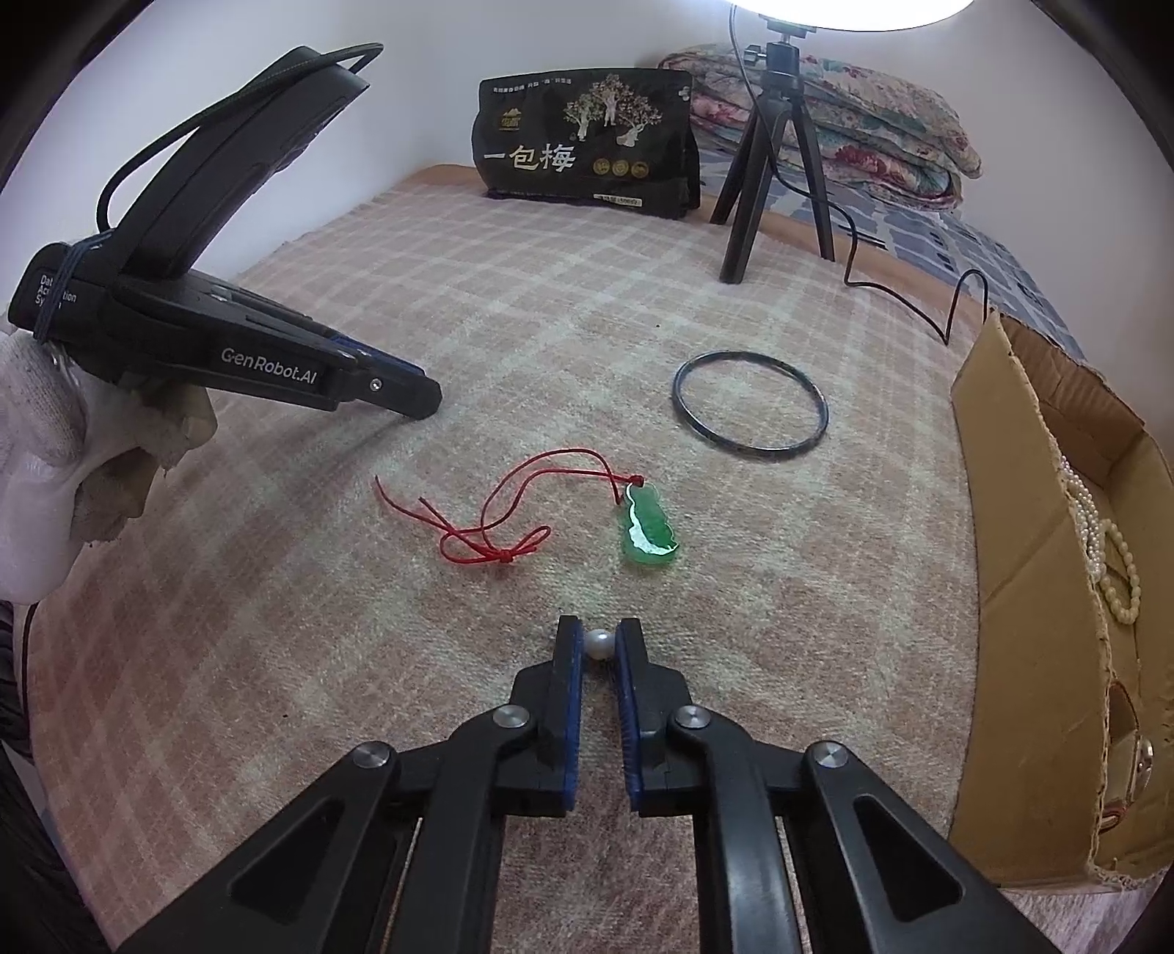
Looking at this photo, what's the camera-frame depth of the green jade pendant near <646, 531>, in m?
Maybe 0.144 m.
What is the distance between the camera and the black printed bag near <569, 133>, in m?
0.320 m.
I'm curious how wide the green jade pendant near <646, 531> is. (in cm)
About 1.5 cm, judging by the image.
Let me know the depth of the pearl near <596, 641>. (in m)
Roughly 0.120 m.
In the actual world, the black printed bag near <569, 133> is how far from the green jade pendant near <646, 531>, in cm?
They're about 40.7 cm apart.
